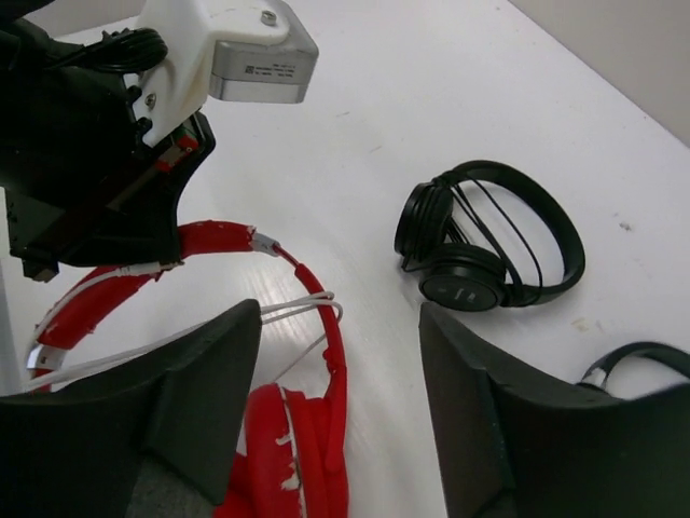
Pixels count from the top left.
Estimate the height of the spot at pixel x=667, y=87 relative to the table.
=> ~1.4 inches
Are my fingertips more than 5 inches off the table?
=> Yes
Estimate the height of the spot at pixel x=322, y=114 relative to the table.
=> ~0.0 inches
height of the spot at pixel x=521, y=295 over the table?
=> ~1.6 inches
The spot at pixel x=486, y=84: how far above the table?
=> ~0.0 inches
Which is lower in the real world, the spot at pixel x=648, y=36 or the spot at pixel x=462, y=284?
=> The spot at pixel x=462, y=284
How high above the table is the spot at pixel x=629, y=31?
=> ~2.3 inches
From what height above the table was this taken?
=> ~13.7 inches
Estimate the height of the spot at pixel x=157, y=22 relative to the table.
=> ~9.9 inches
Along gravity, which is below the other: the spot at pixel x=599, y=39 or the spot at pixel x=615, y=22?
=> The spot at pixel x=599, y=39
